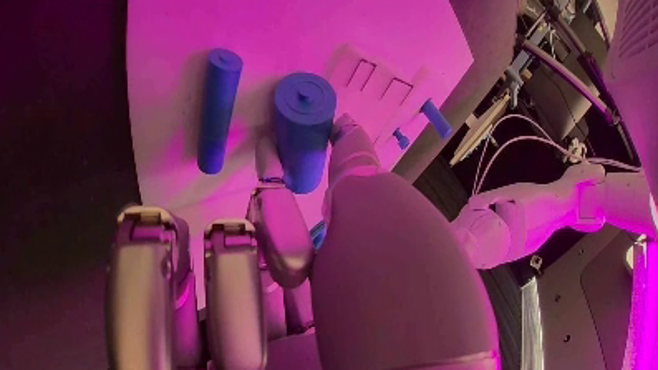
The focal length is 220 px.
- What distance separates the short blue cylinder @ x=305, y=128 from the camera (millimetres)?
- 105 millimetres
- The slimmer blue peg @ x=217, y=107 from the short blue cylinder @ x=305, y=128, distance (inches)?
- 1.6 inches
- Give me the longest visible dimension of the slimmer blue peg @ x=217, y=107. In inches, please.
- 1.9 inches
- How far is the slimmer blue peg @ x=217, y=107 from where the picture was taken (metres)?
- 0.082 metres
